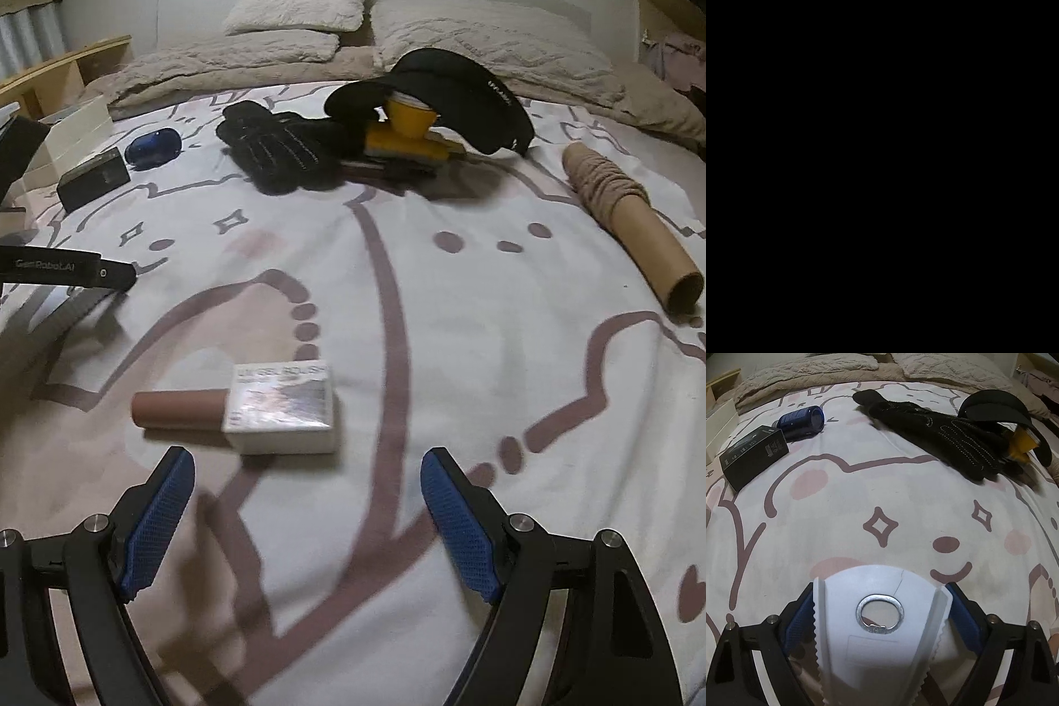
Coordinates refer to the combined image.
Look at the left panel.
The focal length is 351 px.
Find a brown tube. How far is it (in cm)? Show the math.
Pixel: (179, 408)
Edge pixels: (179, 390), (179, 431)
Size in the image = 431 − 390 = 41 px
Actual size ≈ 1.6 cm
Depth = focal length × actual size ÷ size in the image = 351 × 1.6 ÷ 41 = 13.7 cm
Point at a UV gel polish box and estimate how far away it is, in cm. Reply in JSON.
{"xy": [281, 406], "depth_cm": 12.3}
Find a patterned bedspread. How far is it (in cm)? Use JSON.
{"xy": [476, 366], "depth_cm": 14.1}
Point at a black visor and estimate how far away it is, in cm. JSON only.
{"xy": [453, 95], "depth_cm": 20.8}
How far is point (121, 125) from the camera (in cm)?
65.1
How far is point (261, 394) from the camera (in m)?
0.127
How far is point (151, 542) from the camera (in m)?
0.075
